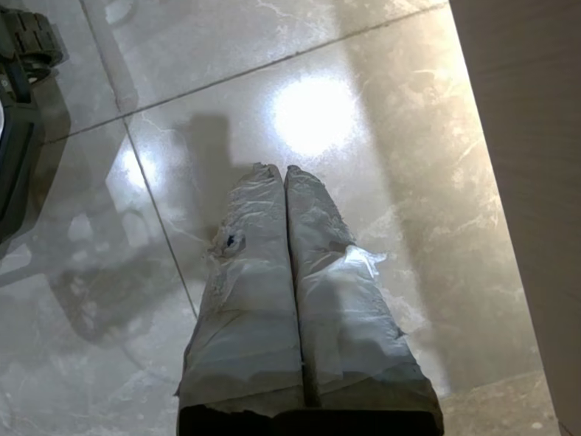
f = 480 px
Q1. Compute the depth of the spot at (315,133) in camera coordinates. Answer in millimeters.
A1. Approx. 687 mm.

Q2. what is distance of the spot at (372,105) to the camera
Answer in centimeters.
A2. Approx. 68.2 cm.

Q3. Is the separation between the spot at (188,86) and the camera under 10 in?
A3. Nope.

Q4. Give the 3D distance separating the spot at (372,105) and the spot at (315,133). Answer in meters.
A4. Approx. 0.088 m.

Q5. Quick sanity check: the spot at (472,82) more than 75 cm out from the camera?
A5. Nope.

